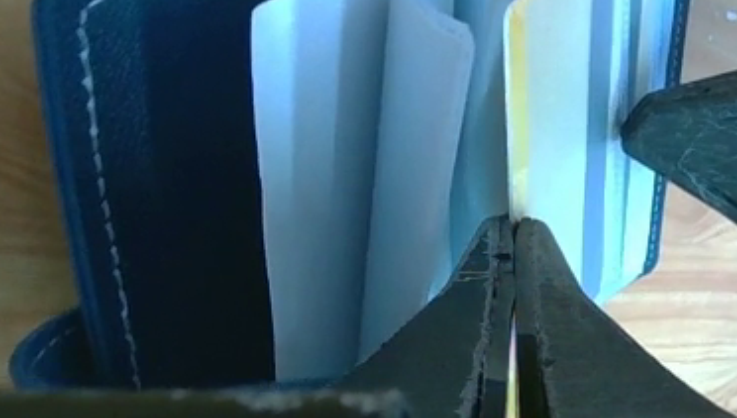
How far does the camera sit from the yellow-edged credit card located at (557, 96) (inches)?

6.1 inches.

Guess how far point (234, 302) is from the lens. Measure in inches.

5.4 inches.

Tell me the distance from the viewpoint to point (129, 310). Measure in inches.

5.0 inches.

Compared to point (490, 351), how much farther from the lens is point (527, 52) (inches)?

2.1 inches.

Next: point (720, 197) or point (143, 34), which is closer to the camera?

Point (143, 34).

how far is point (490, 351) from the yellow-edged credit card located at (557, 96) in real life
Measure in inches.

3.1 inches.

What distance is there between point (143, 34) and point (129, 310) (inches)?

1.5 inches.

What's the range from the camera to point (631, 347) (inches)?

3.5 inches.

